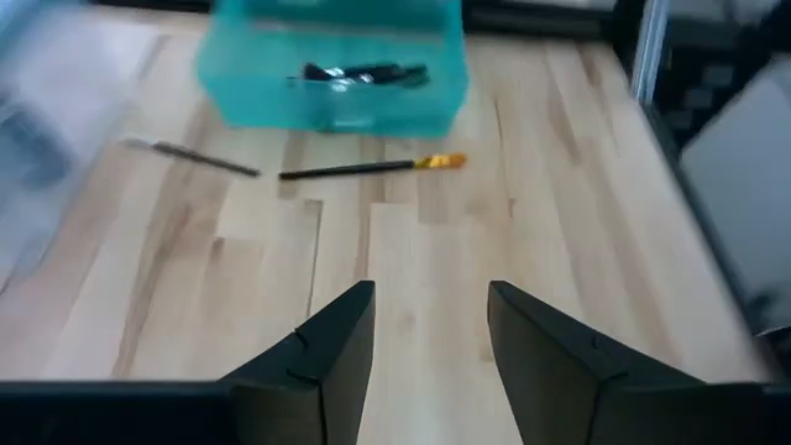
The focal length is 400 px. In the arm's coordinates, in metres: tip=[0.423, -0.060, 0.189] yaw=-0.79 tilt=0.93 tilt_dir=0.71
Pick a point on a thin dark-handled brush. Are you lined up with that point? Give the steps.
Thin dark-handled brush: pixel (438, 161)
Going straight down, the gripper lands at: (386, 412)
Offset right in the image ≈ 0.046 m
Offset up in the image ≈ 0.231 m
Image right, in the arm's axes = (cos(yaw), sin(yaw)) = (cos(-0.79), sin(-0.79)) = (0.704, -0.710)
Image up, in the arm's axes = (-sin(yaw), cos(yaw)) = (0.710, 0.704)
Move = offset right · image right + offset up · image up = 0.046 · (0.704, -0.710) + 0.231 · (0.710, 0.704) = (0.196, 0.130) m
Target = tip + move = (0.423, -0.060) + (0.196, 0.130) = (0.619, 0.070) m
Length of the move = √(0.196² + 0.130²) = 0.235 m
Lined up (within 0.02 m)? 0.235 ≥ 0.02, so no
